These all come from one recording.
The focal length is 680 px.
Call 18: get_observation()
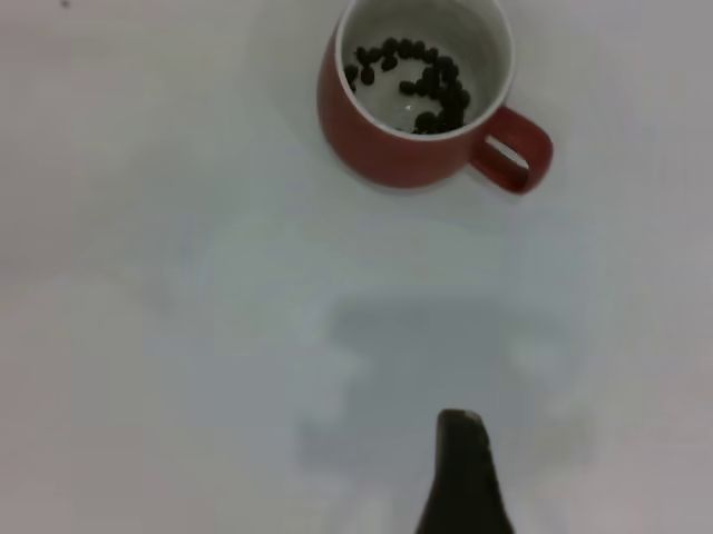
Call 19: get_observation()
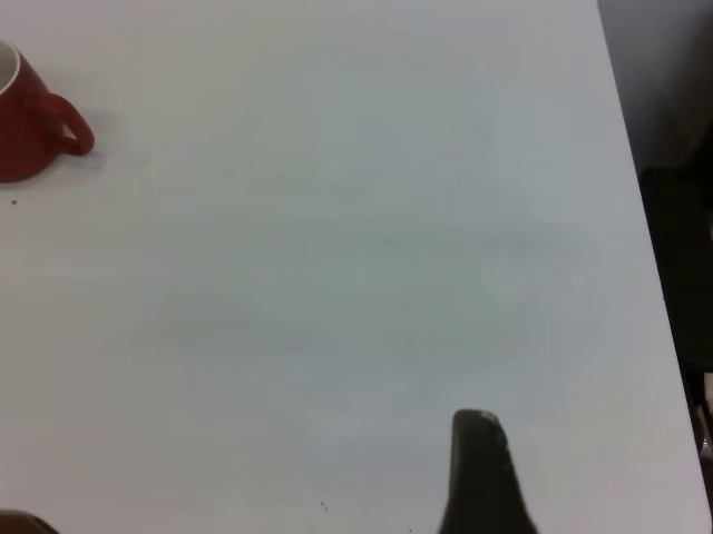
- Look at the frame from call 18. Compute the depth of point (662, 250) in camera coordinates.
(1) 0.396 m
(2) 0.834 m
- 1
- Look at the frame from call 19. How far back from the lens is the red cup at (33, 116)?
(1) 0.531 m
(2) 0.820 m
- 1
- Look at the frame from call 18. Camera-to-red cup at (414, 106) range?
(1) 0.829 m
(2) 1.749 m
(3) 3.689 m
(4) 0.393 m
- 4
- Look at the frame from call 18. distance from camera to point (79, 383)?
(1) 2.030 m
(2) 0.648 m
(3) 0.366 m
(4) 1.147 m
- 3
